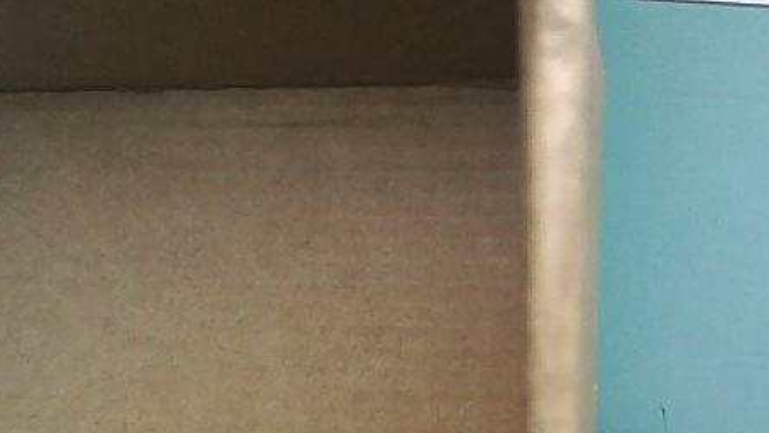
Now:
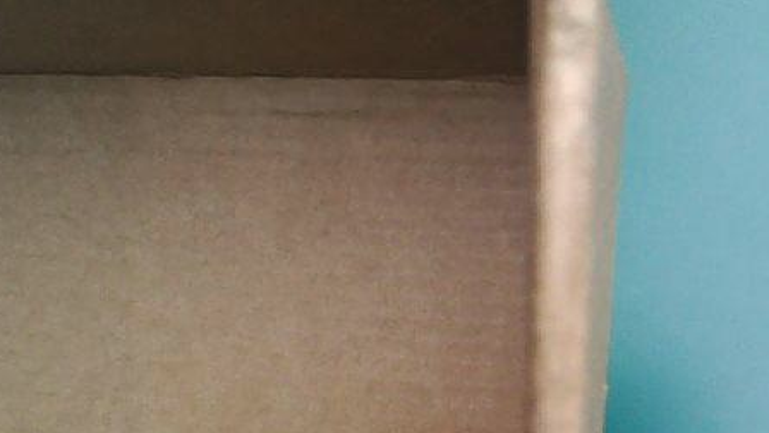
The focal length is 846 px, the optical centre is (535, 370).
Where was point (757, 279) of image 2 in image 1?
[604, 353]
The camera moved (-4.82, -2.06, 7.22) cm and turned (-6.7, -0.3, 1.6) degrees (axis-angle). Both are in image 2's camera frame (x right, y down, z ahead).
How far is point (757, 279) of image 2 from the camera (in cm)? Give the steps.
Match in image 1: (604, 353)
Lens distortion: small
Corrected for the turn = (604, 353) rotated by (6.7, 0.3, -1.6) degrees = (607, 251)
Shift in x = 607 - 757 = -150 px
Pixels from centre = 607 - 535 = 72 px
Depth = (focal length * move right - pixels from centre * move ahead) / shift = (846 * (-4.82) - 72 * 7.22) / (-150) = (-4077.72 - 519.84) / (-150) = -4597.56 / (-150) = 30.7 cm
